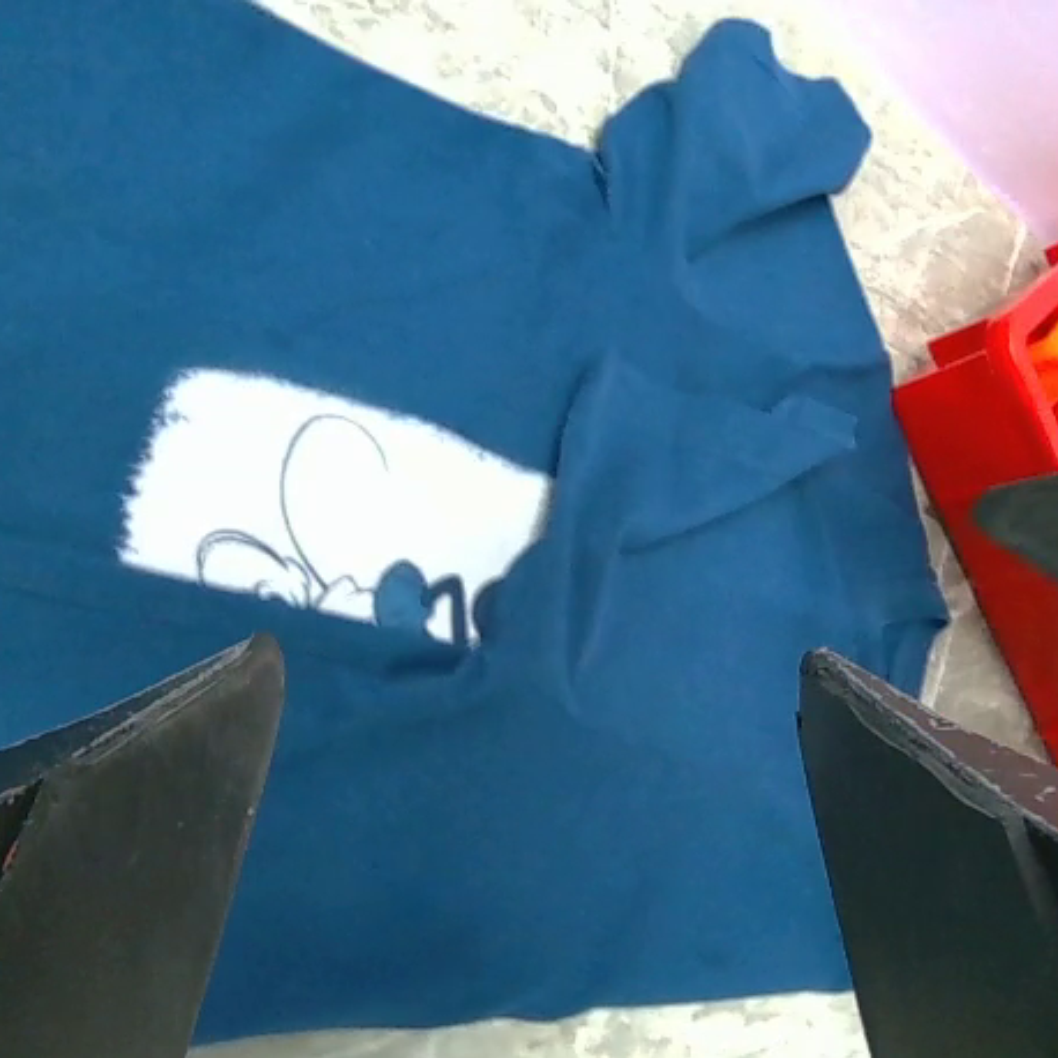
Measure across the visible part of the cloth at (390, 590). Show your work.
Real span ≈ 30.7 cm
Opposite edges: (390, 79), (390, 1024)
Span in the image = 1024 - 79 = 945 px
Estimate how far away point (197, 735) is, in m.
0.117
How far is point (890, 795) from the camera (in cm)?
10.5
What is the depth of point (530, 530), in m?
0.319
